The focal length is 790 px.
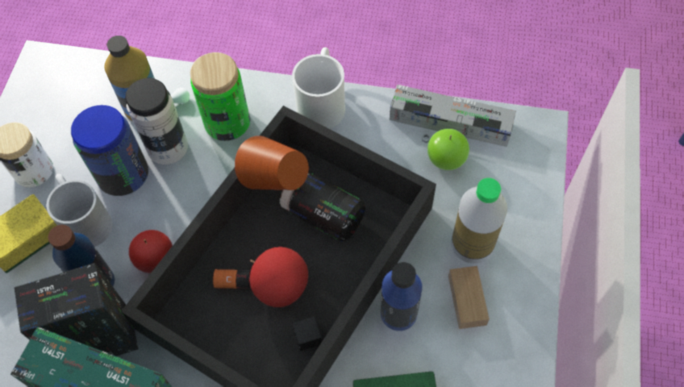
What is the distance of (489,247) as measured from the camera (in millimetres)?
1095

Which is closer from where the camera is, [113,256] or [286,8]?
[113,256]

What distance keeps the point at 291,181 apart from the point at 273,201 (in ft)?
0.369

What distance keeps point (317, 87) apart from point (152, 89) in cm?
27.8

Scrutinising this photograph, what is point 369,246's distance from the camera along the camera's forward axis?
45.14 inches

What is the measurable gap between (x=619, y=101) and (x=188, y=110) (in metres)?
0.664

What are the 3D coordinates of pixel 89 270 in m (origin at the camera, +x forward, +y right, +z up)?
(0.958, -0.306, -0.093)

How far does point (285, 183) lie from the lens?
1.075 m

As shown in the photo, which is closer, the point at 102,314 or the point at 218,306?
the point at 102,314

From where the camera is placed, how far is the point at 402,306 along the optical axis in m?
1.004

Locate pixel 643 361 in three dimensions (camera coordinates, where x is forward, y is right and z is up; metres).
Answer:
(1.850, 0.705, -0.394)

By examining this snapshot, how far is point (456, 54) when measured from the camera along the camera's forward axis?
90.09 inches

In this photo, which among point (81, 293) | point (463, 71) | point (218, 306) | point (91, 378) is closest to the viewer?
point (91, 378)

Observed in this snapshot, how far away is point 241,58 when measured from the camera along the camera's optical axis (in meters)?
2.298

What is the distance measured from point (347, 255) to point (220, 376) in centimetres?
25.8

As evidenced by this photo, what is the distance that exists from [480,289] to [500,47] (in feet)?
4.463

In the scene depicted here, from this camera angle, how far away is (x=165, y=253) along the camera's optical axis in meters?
1.104

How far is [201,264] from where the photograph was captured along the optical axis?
1.139 m

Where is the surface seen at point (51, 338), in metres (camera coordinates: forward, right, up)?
(0.897, -0.330, -0.164)

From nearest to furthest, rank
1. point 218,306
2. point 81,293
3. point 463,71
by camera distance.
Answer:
1. point 81,293
2. point 218,306
3. point 463,71

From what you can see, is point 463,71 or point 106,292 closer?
point 106,292

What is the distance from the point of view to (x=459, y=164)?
1.177 meters

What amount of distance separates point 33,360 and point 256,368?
297 mm
